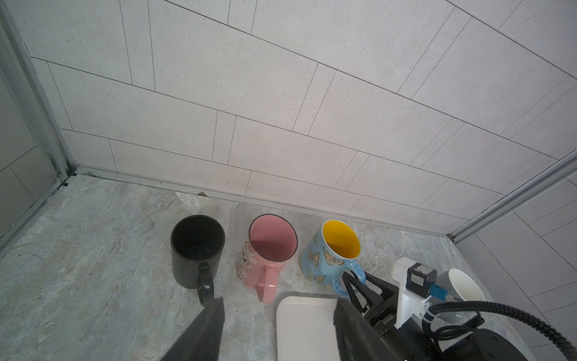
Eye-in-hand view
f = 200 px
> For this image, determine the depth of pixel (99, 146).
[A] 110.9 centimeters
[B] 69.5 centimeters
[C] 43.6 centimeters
C
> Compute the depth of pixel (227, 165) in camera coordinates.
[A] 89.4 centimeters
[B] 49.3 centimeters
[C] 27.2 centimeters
B
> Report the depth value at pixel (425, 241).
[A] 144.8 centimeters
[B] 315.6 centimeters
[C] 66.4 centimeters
C
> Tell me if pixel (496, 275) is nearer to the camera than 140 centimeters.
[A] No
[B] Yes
B
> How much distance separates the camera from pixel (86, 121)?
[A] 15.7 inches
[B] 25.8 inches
A
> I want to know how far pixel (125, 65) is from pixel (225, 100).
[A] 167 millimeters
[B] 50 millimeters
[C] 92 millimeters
A
